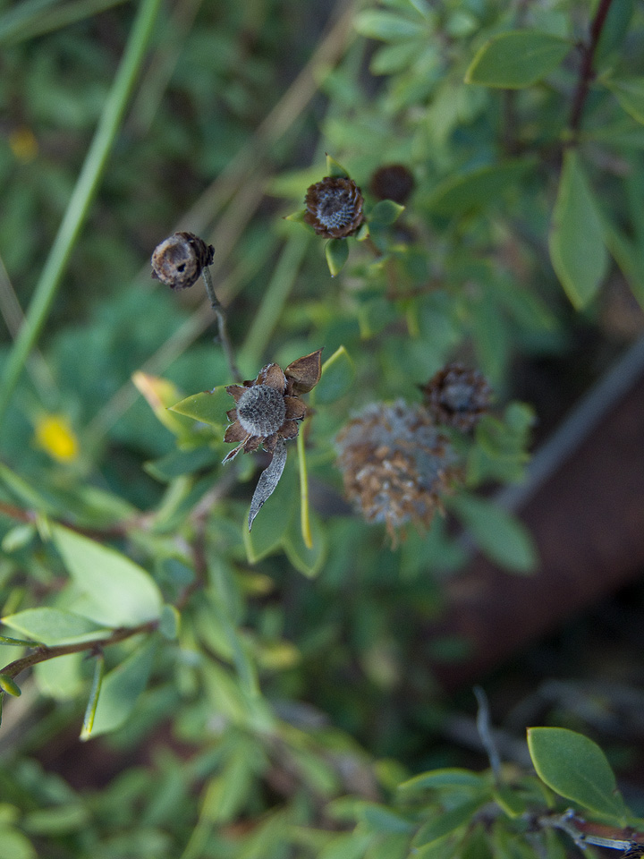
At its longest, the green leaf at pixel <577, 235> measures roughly 2.9 cm.
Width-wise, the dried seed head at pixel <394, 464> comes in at 2.0 cm.
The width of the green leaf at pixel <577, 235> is 1.0 cm.
